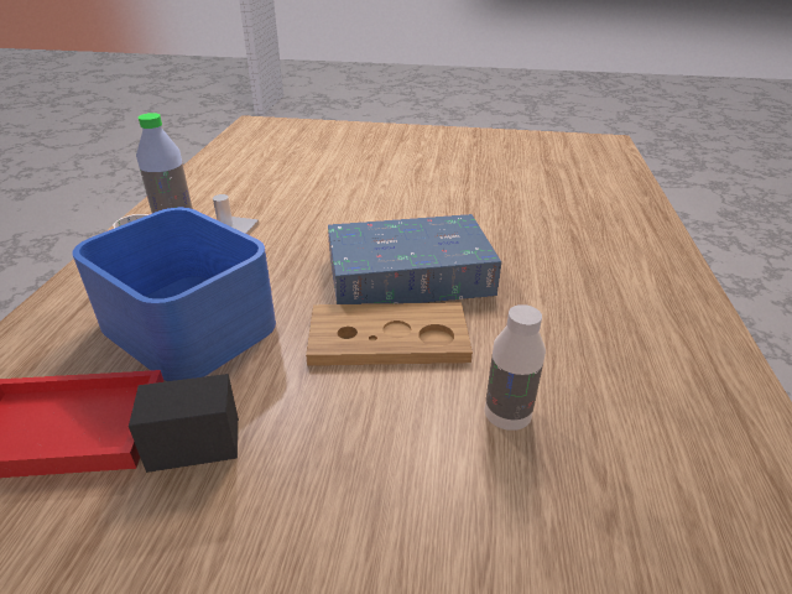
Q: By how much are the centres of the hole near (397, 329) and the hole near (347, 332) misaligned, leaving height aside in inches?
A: About 2.3 inches.
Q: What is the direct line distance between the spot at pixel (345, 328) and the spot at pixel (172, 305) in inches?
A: About 7.9 inches.
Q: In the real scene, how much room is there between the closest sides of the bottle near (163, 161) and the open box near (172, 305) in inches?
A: About 5.3 inches.
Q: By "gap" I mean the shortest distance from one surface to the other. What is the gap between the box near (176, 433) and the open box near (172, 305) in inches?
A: About 2.5 inches.
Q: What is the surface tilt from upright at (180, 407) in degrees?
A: About 90°.
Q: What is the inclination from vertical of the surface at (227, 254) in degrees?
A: About 0°.
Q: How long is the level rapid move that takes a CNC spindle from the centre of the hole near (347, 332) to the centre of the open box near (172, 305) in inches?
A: About 8.0 inches.
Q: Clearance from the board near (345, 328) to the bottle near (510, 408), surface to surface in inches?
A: About 2.3 inches.
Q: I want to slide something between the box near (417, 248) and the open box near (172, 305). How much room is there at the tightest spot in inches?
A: About 3.1 inches.
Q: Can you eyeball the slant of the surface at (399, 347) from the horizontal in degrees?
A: About 1°.
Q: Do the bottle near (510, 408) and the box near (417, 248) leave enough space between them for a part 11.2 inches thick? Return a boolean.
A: False
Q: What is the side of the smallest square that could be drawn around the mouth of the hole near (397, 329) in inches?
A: About 1.3 inches.
